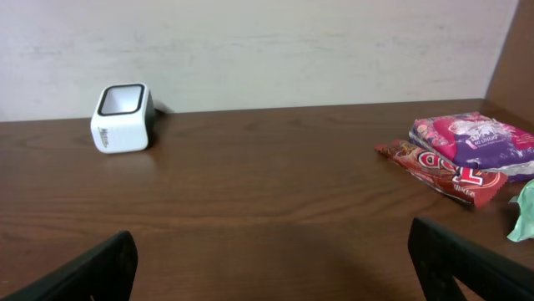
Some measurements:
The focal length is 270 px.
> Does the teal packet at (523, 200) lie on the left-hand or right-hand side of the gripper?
To grasp the teal packet at (523, 200), the jaws have to slide right.
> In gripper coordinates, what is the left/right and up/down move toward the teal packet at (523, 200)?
The alignment correction needed for the teal packet at (523, 200) in the tool frame is 27.6 cm right and 9.7 cm down.
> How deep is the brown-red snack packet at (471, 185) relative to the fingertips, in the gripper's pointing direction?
Moving straight along its axis, the tool tip reaches the level of the brown-red snack packet at (471, 185) after 19.4 cm.
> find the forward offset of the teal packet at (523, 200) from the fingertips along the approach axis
Along where the gripper points, the separation between its tips and the teal packet at (523, 200) is 16.9 cm.
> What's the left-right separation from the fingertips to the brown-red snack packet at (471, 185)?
To line the gripper up with the brown-red snack packet at (471, 185), it needs to move 23.8 cm right.
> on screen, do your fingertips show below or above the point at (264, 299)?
The fingertips appear above the point at (264, 299) in the picture.
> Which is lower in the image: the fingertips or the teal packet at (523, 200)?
In the image, the fingertips appear lower than the teal packet at (523, 200).
